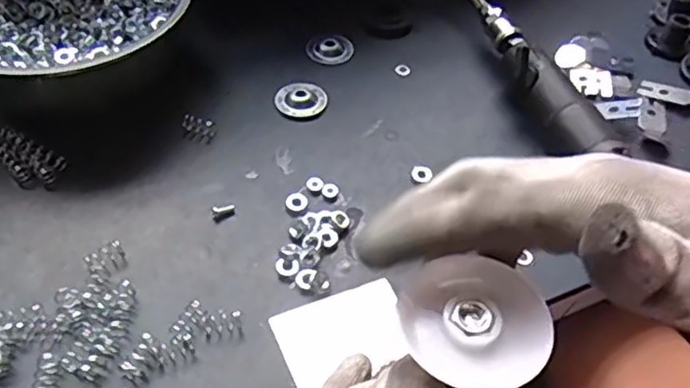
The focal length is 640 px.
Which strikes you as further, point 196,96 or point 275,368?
point 196,96

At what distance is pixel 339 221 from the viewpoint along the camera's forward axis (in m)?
0.415

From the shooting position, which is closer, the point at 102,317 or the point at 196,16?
the point at 102,317

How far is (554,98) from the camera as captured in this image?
46.4cm

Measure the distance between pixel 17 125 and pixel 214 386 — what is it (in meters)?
0.242

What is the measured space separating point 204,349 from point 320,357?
0.066 m

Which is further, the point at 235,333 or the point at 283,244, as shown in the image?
the point at 283,244

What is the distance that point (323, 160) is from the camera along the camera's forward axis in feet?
1.501

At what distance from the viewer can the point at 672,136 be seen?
0.492m

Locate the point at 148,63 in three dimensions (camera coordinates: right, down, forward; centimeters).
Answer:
(-14.9, -9.9, 48.9)

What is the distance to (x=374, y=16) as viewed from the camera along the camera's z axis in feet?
1.860

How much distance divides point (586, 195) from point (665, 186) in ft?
0.084

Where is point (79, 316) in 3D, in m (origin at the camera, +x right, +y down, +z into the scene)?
(-0.148, 0.068, 0.357)

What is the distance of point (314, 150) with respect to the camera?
0.462 m

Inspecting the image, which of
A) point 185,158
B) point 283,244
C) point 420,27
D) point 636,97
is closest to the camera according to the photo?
point 283,244

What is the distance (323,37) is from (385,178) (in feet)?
0.534

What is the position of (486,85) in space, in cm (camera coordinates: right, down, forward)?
(11.7, -9.0, 53.1)

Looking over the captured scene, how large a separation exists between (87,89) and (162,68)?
0.057 m

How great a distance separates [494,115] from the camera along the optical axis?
19.80 inches

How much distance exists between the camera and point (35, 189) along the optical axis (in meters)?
0.425

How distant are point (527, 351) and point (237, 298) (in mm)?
213

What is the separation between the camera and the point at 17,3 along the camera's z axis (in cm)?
49.6

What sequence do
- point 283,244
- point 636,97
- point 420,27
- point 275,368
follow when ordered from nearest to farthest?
point 275,368, point 283,244, point 636,97, point 420,27
